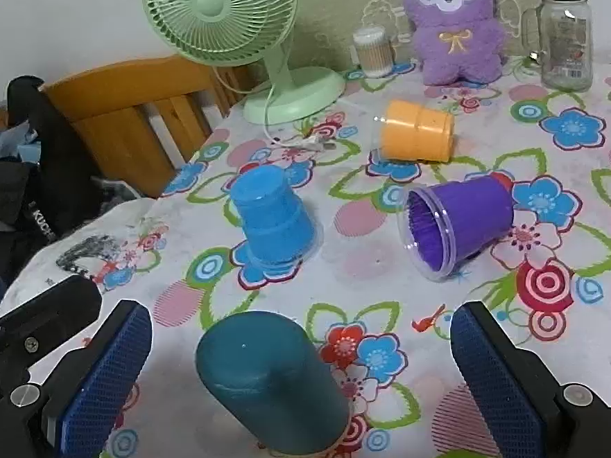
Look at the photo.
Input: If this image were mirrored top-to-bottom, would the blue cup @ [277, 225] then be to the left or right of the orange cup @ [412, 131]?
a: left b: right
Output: a
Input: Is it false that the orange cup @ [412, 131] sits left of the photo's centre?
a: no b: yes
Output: b
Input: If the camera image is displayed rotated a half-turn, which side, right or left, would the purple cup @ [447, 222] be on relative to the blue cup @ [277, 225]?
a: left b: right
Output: a
